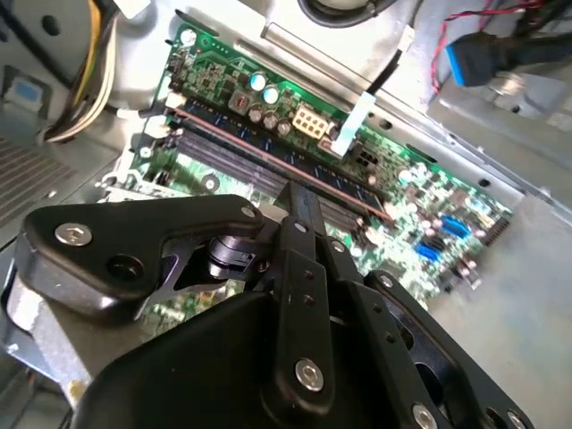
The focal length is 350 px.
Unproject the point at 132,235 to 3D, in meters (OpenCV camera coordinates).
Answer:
(-0.034, 0.005, 0.078)

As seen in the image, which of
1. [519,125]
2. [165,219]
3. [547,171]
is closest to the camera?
[165,219]

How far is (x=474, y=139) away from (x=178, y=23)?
0.166m

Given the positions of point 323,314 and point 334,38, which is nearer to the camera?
point 323,314

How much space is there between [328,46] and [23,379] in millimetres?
277

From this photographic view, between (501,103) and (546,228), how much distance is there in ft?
0.358

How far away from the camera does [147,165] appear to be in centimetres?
22.2

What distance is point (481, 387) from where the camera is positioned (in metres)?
0.084

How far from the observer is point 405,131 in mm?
225

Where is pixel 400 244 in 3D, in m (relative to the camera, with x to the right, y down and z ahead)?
(0.083, 0.022, 0.255)

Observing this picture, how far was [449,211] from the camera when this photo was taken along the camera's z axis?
241mm

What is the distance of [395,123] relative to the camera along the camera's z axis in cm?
22.2

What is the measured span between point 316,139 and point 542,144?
0.379 ft

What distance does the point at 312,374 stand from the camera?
63 millimetres

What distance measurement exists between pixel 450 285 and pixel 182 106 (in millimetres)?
223

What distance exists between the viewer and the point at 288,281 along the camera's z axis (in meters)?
0.086

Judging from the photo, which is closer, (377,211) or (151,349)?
(151,349)

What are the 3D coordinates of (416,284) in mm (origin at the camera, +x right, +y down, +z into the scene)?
(101, 55, 272)

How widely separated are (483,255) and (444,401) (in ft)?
0.645

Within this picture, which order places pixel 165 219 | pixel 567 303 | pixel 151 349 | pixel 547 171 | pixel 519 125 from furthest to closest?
pixel 567 303, pixel 519 125, pixel 547 171, pixel 165 219, pixel 151 349

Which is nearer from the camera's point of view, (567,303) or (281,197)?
(281,197)

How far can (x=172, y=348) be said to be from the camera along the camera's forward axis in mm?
63

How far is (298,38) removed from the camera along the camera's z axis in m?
0.202
